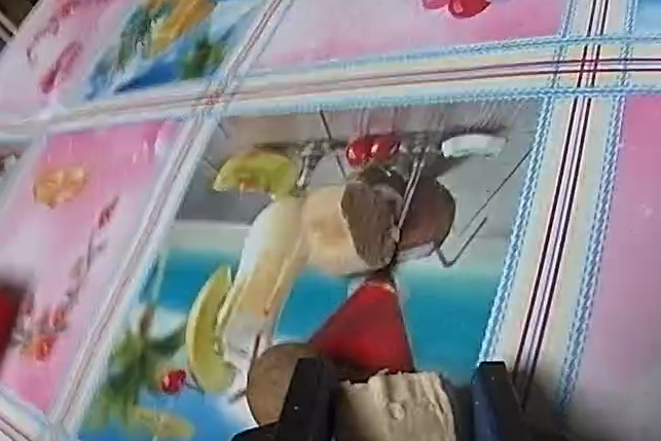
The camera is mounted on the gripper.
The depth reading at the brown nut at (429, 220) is 159 mm.
